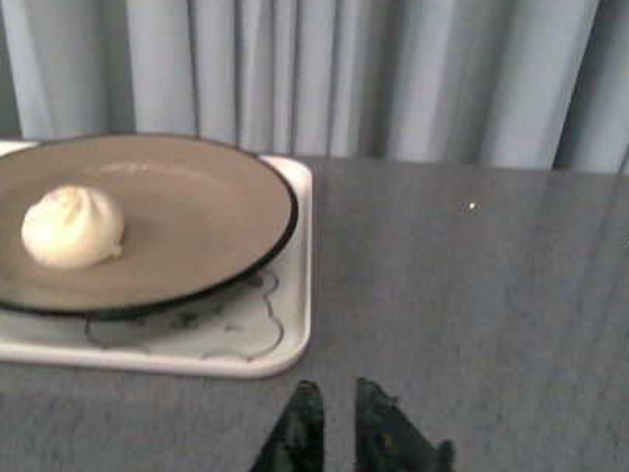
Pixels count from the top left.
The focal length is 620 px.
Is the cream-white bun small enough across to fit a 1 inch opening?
no

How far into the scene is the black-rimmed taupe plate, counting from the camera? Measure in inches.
17.2 inches

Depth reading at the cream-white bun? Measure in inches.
14.1 inches

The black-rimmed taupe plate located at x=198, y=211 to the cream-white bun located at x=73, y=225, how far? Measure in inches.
4.0 inches

